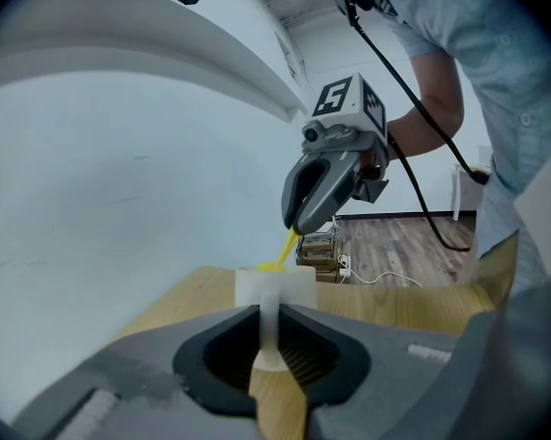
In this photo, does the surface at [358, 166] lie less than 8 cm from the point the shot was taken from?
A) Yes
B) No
B

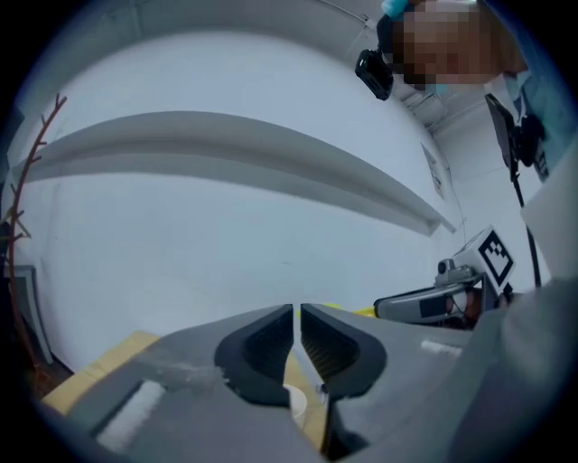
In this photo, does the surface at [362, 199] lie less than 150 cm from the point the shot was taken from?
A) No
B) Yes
B

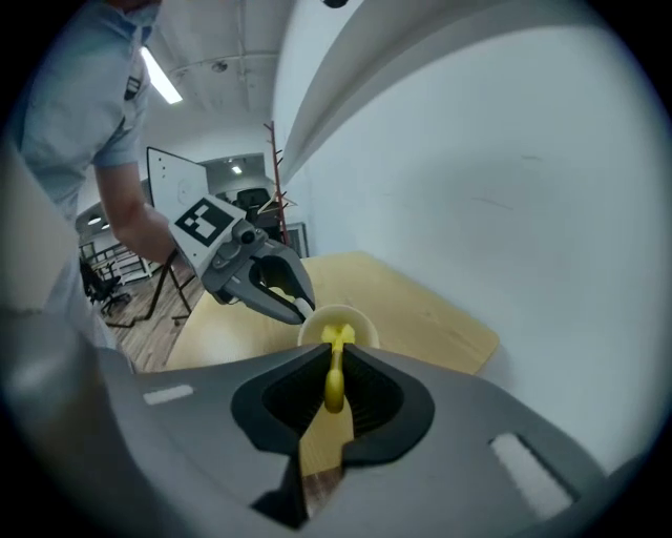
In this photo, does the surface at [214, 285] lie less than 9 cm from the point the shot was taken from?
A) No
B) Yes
A

